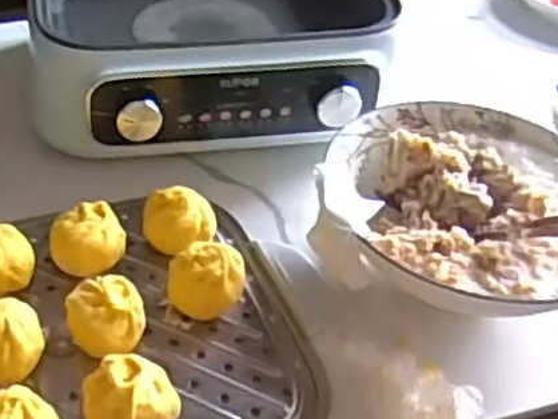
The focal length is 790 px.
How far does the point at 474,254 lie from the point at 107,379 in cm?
24.9

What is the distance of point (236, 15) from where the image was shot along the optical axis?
2.538 feet

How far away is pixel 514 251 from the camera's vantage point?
0.554 metres

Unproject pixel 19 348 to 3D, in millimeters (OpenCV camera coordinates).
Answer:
(-161, 87, 481)

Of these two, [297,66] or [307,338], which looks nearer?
[307,338]

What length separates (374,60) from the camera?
26.13 inches

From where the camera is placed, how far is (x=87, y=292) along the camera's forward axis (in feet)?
1.674

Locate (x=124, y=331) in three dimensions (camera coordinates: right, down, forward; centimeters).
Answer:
(-10.0, 7.9, 51.2)

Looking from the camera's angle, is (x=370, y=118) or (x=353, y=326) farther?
(x=370, y=118)

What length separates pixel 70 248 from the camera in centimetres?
54.7

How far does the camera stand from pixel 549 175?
608 millimetres

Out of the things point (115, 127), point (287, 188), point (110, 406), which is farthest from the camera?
point (287, 188)

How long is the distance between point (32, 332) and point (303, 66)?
11.83 inches

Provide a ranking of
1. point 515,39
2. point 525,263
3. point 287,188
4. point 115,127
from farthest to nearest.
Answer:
point 515,39 → point 287,188 → point 115,127 → point 525,263

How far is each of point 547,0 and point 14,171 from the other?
64.0 centimetres

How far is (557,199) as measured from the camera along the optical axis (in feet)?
1.900

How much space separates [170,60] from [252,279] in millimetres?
183

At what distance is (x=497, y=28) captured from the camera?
0.933m

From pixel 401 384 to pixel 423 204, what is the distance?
14.6 cm

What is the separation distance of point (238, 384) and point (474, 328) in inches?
6.74

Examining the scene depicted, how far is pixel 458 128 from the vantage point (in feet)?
2.134

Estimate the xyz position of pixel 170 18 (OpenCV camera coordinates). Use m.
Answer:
(-0.104, -0.186, 0.745)
